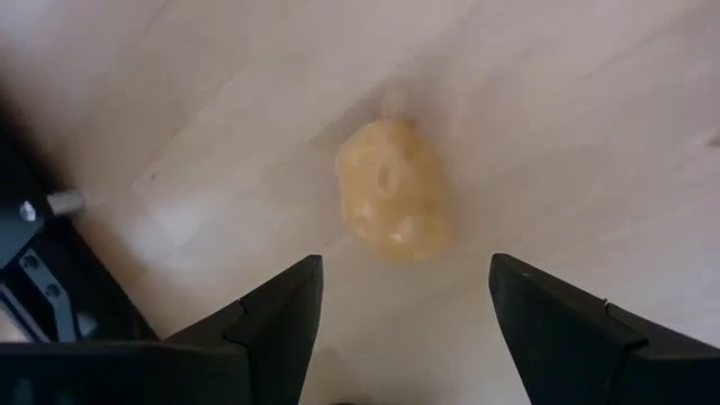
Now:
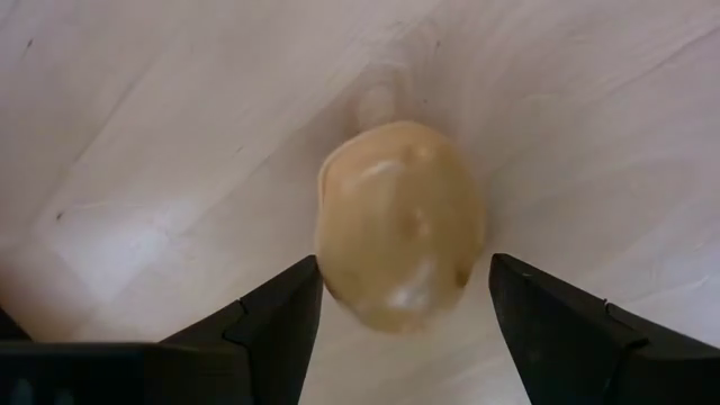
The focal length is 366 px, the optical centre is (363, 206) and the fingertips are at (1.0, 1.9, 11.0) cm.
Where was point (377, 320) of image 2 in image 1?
[384, 250]
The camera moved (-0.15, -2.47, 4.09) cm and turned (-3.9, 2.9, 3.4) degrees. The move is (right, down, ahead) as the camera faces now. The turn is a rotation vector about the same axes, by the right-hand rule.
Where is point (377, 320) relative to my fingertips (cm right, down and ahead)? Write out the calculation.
Match in image 1: (384, 250)
Lens distortion: small
Without the rotation = (384, 250) rotated by (3.9, -2.9, -3.4) degrees = (367, 224)
Shift in y = 224 − 320 = -96 px
Pixels from centre = 224 − 206 = 18 px
Depth = (focal length × move down − pixels from centre × move ahead) / shift = (366 × (-2.47) − 18 × 4.09) / (-96) = (-904.02 − 73.62) / (-96) = -977.64 / (-96) = 10.2 cm
Right of the camera = (x − centre x) × depth / focal length = (377 − 363) × 10.2 / 366 = 0.4 cm
Down from the camera = (y − centre y) × depth / focal length = (320 − 206) × 10.2 / 366 = 3.2 cm
From the fingertips = (right, down, depth) − fingertips = (0.4, 3.2, 10.2) − (1.0, 1.9, 11.0) = (-0.6, 1.3, -0.8) cm
Between the fingers? yes
